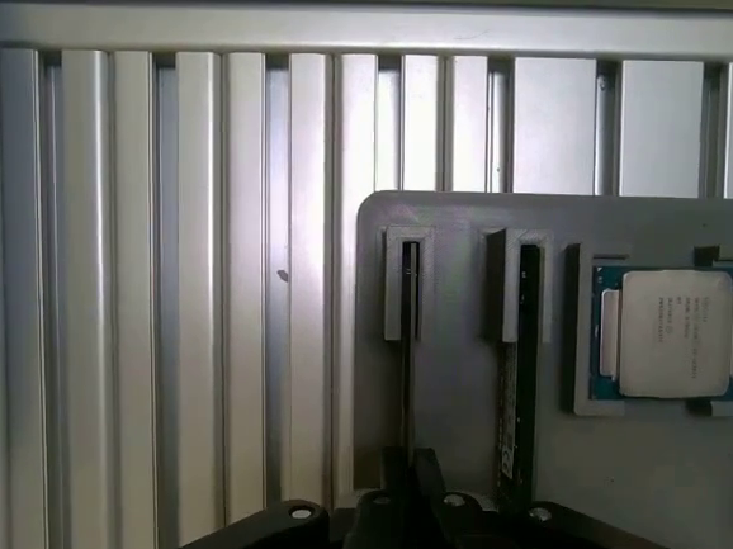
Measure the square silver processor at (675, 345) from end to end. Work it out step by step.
Physical size ≈ 4.2 cm
Edges: (675, 270), (675, 397)
Size in the image = 397 - 270 = 127 px
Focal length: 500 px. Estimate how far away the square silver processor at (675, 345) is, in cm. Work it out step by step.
Distance from the camera = focal length * physical size / size in the image = 500 * 4.2 / 127 = 16.5 cm
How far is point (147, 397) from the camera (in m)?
0.183
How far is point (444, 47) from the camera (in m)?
0.179
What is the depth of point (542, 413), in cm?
17.6
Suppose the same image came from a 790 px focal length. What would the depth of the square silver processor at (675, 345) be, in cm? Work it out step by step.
Distance from the camera = focal length * physical size / size in the image = 790 * 4.2 / 127 = 26.1 cm
